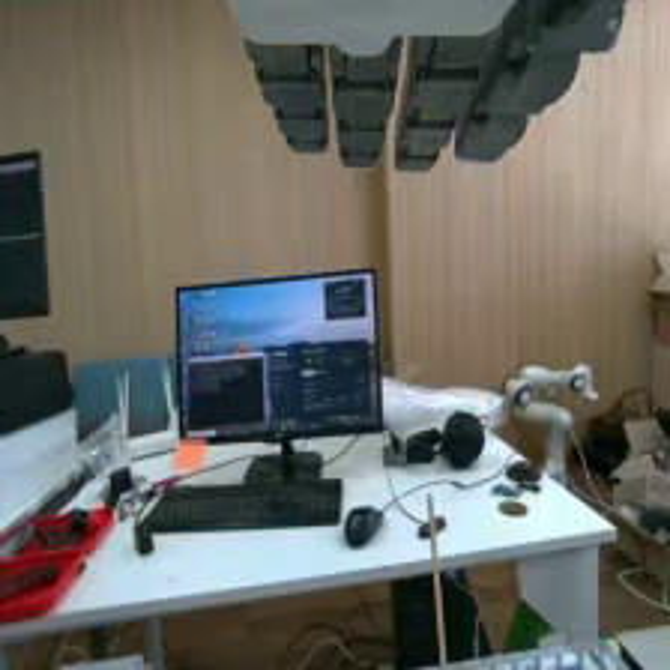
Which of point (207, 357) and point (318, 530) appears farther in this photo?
point (207, 357)

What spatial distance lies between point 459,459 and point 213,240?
6.911 feet

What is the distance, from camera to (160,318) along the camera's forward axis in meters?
2.663

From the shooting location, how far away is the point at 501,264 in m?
2.698

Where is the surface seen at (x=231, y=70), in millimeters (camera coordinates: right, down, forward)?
(-694, -1281, 2629)

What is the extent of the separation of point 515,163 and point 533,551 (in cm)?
248.9

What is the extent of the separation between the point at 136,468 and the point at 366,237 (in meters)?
1.884

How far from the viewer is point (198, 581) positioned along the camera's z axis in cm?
71.7

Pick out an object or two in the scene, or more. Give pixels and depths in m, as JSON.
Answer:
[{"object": "monitor", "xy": [279, 357], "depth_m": 1.071}, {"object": "white desk", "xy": [240, 560], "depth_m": 0.761}]

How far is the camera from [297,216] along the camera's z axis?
8.850ft

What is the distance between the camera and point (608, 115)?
2.850 meters

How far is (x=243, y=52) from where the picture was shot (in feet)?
8.611

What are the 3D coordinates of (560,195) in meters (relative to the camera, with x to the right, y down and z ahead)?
(1.534, -0.720, 2.820)

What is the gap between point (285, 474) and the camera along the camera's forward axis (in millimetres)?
1058

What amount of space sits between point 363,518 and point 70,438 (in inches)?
37.94

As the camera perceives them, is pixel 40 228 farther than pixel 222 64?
No

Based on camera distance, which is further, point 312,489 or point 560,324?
point 560,324

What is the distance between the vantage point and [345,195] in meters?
2.708
